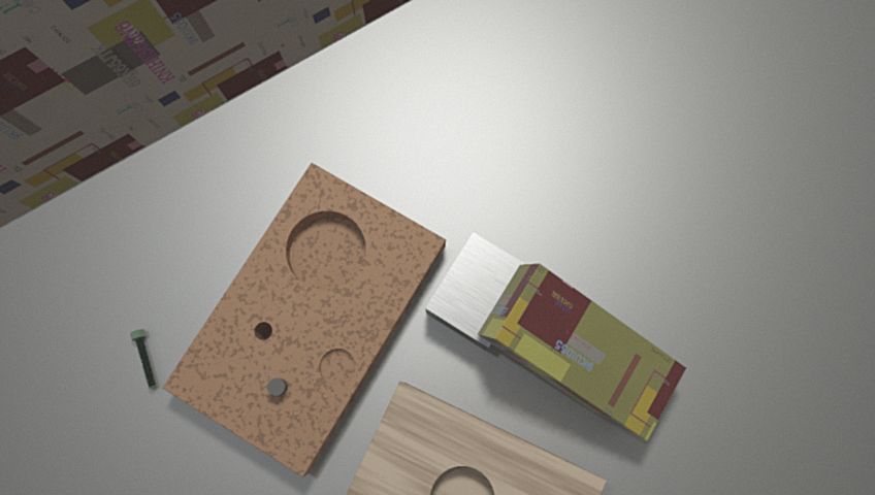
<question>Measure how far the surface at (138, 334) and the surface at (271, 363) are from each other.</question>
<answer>Roughly 3 inches.</answer>
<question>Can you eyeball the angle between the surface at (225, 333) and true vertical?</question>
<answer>Roughly 90°.</answer>
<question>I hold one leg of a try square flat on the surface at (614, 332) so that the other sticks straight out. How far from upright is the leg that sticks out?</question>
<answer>Roughly 18°.</answer>
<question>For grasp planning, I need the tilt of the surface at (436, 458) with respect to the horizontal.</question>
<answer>Roughly 0°.</answer>
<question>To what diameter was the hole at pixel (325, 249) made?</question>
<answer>Roughly 2 inches.</answer>
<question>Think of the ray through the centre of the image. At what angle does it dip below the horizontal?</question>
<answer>Roughly 78°.</answer>
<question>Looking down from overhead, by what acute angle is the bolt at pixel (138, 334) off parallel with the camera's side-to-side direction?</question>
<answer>Roughly 69°.</answer>
